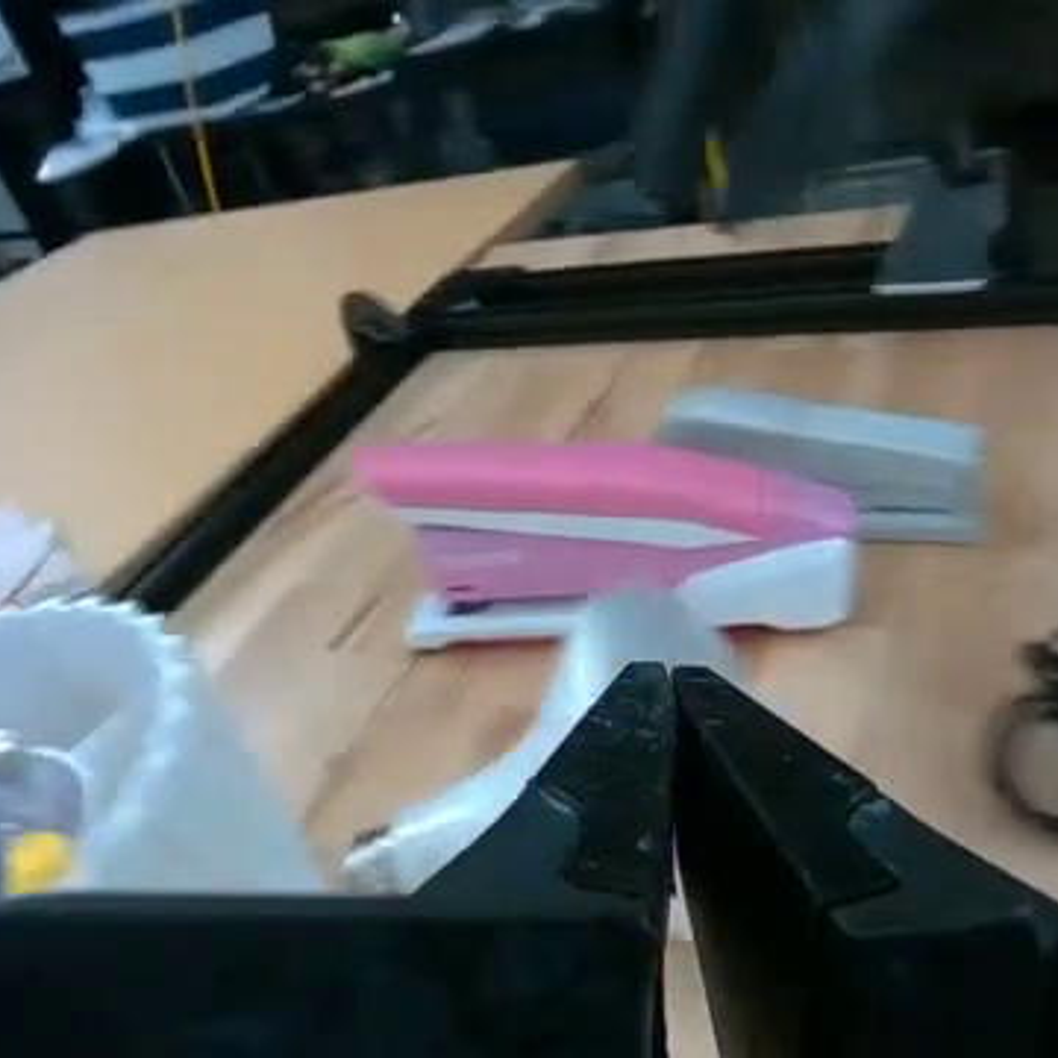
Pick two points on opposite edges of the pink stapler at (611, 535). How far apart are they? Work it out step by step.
Actual size ~ 15.0 cm
Endpoints: (419, 546), (854, 523)
Apparent size = sqrt((854 - 419)**2 + (546 - 523)**2) = 436 px
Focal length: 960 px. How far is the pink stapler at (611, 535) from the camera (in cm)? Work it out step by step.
Depth = focal length * actual size / apparent size = 960 * 15.0 / 436 = 33.0 cm
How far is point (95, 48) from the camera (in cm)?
204.0
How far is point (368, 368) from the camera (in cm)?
59.1
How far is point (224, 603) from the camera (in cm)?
43.4
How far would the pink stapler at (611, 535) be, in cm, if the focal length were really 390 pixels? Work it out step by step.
Depth = focal length * actual size / apparent size = 390 * 15.0 / 436 = 13.4 cm
